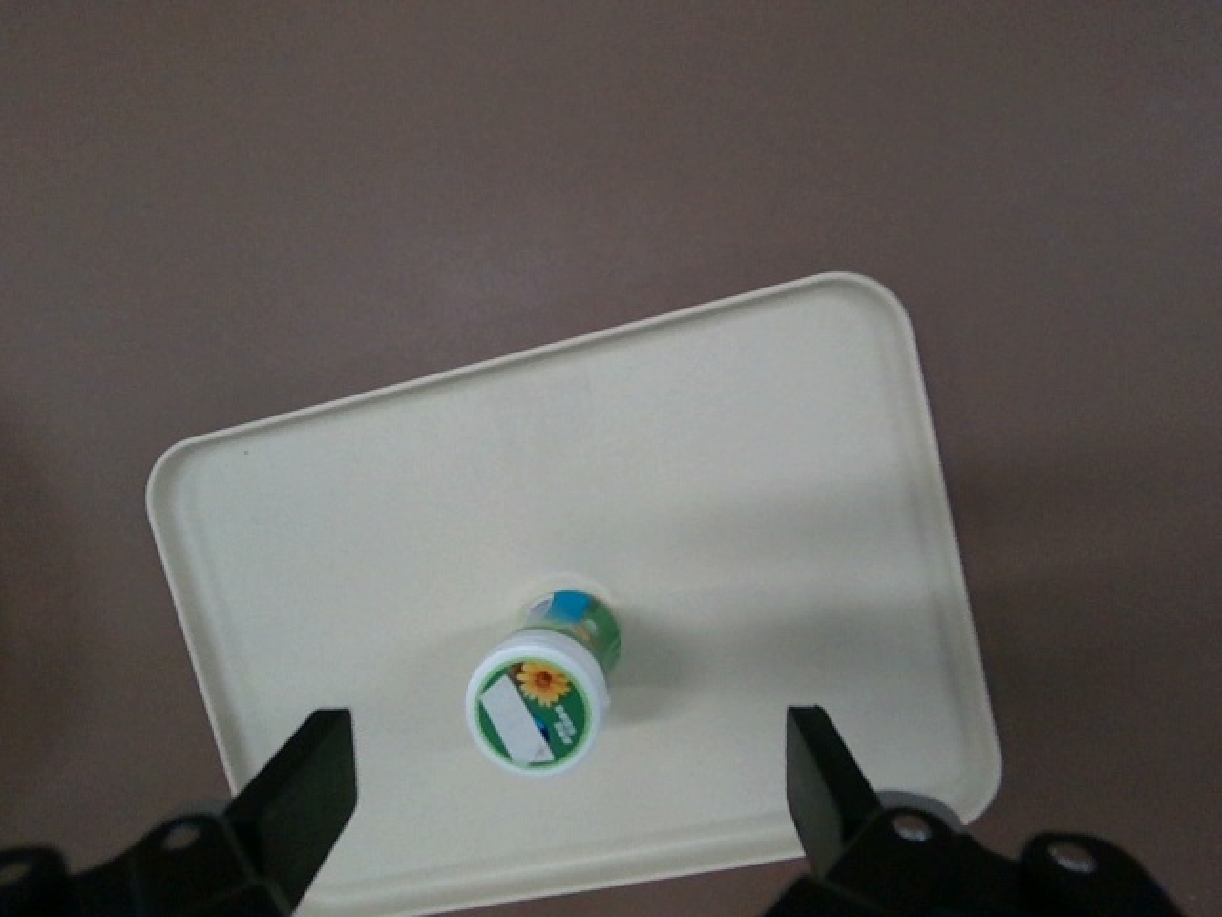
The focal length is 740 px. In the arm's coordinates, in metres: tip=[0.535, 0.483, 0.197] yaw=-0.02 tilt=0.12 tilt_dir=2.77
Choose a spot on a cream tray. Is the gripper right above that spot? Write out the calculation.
Cream tray: pixel (764, 478)
Going straight down, the gripper lands at: (651, 533)
Offset right in the picture: about 0.054 m
Offset up in the picture: about 0.026 m
Picture right, in the arm's axes = (cos(yaw), sin(yaw)) = (cos(-0.02), sin(-0.02)) = (1.000, -0.020)
Picture up, in the arm's axes = (-sin(yaw), cos(yaw)) = (0.020, 1.000)
Move = offset right * picture right + offset up * picture up = 0.054 * (1.000, -0.020) + 0.026 * (0.020, 1.000) = (0.055, 0.025) m
Goal = tip + move = (0.535, 0.483) + (0.055, 0.025) = (0.590, 0.508) m
Length of the move = sqrt(0.055^2 + 0.025^2) = 0.060 m
Lined up (within 0.02 m)? 0.060 >= 0.02, so no
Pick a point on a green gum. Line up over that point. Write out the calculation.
Green gum: pixel (543, 700)
Going straight down, the gripper lands at: (651, 533)
Offset right in the picture: about -0.036 m
Offset up in the picture: about -0.051 m
Picture right, in the arm's axes = (cos(yaw), sin(yaw)) = (cos(-0.02), sin(-0.02)) = (1.000, -0.020)
Picture up, in the arm's axes = (-sin(yaw), cos(yaw)) = (0.020, 1.000)
Move = offset right * picture right + offset up * picture up = -0.036 * (1.000, -0.020) + (-0.051) * (0.020, 1.000) = (-0.037, -0.050) m
Goal = tip + move = (0.535, 0.483) + (-0.037, -0.050) = (0.498, 0.433) m
Length of the move = sqrt((-0.037)^2 + (-0.050)^2) = 0.062 m
Lined up before the move (within 0.02 m)? 0.062 >= 0.02, so no
